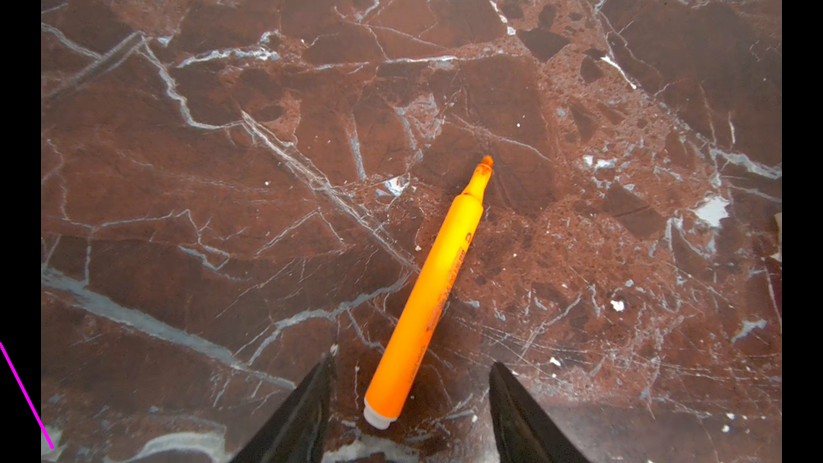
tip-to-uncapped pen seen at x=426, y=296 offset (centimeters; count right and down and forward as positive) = 0.8, -1.4, 2.6
